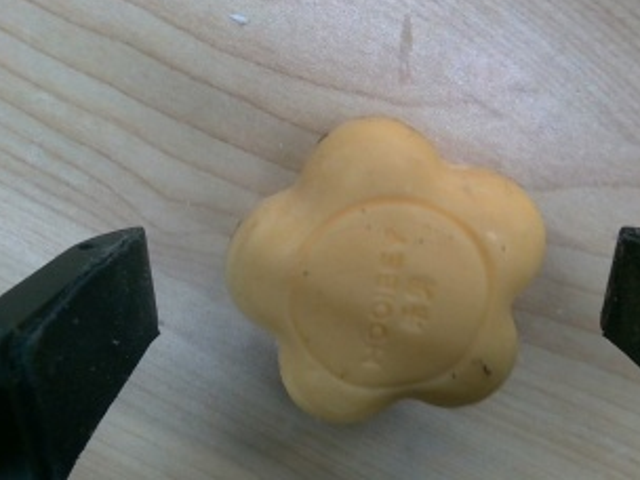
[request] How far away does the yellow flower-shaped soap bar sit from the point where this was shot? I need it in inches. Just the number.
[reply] 3.3
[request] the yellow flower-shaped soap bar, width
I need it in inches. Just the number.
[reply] 2.3
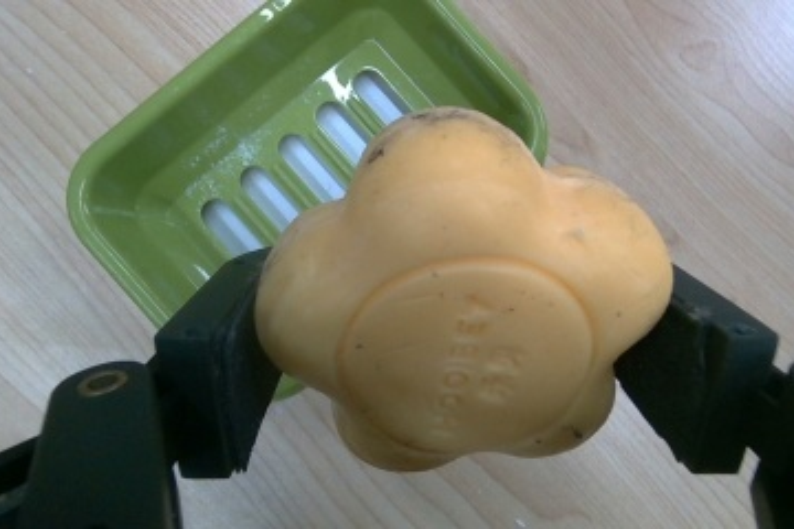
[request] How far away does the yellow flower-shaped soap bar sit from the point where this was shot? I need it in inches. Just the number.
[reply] 2.5
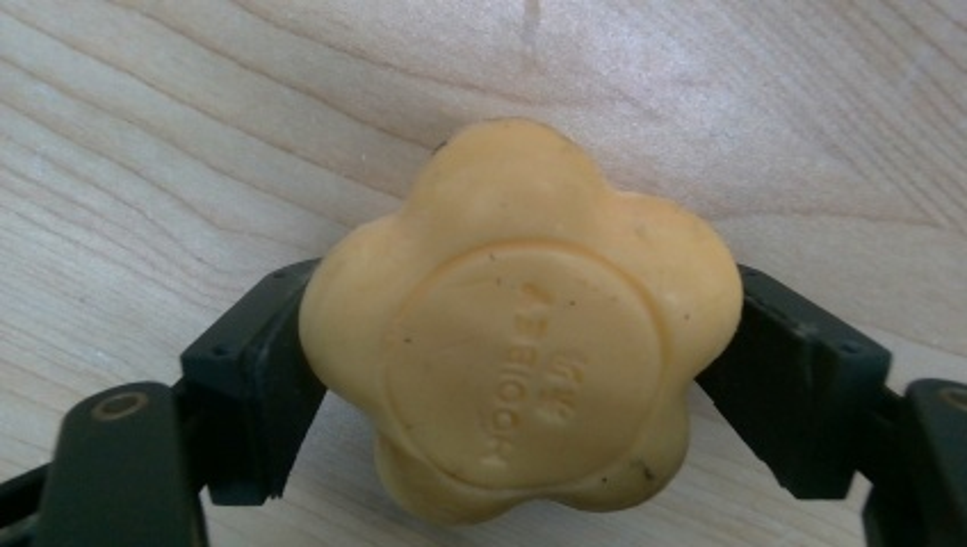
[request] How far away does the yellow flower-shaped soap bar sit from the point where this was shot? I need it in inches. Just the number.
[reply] 2.3
